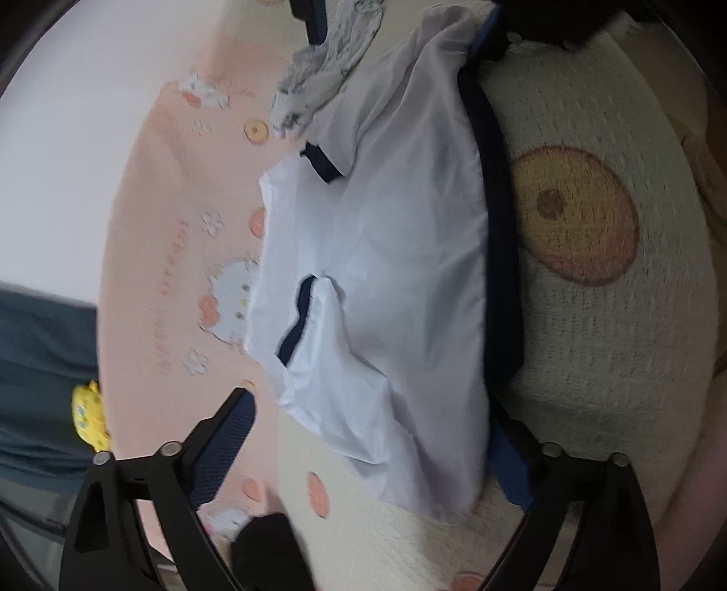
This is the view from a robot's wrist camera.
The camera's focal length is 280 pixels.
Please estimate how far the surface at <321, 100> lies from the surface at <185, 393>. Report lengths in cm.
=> 60.5
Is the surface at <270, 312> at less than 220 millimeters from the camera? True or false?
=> false
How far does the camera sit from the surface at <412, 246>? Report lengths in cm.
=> 14.3
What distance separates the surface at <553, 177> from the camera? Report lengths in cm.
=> 9.1
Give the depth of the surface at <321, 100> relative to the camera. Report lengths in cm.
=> 29.7
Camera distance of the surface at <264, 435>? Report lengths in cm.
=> 46.8
